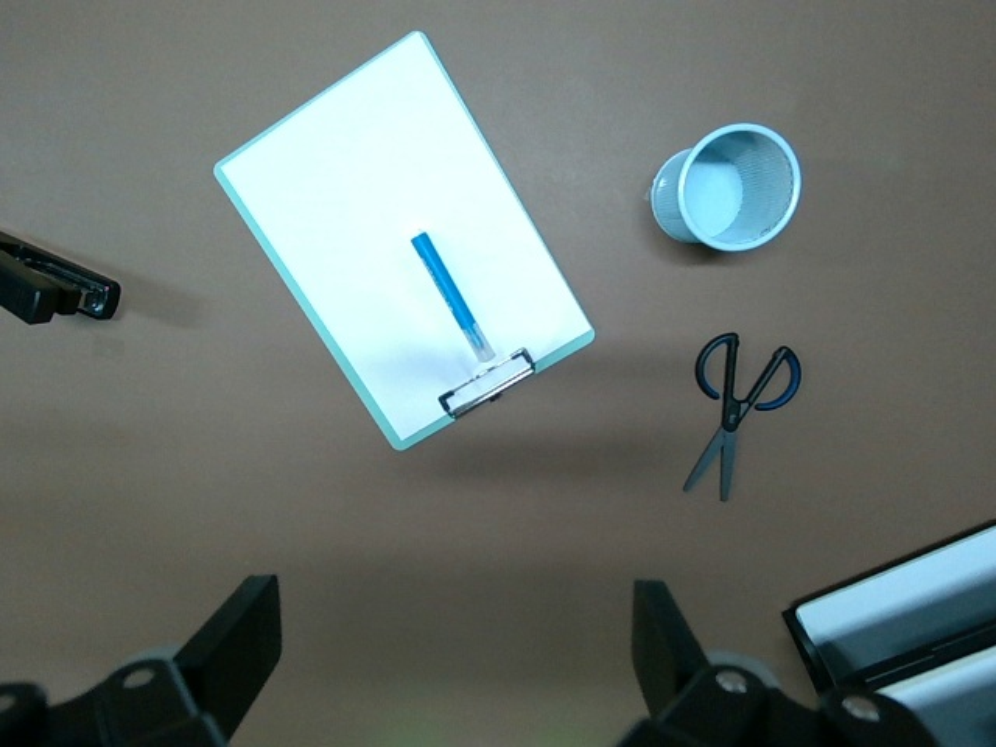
<question>Counting items across the picture from one side, which side, left or right, should you count from for the cup near (724, 195) to be counted after the blue marker near (424, 245)?</question>
<answer>left</answer>
<question>Which way could the cup near (724, 195) slide in the image and risk hitting the blue marker near (424, 245), left or right?</question>
<answer>left</answer>
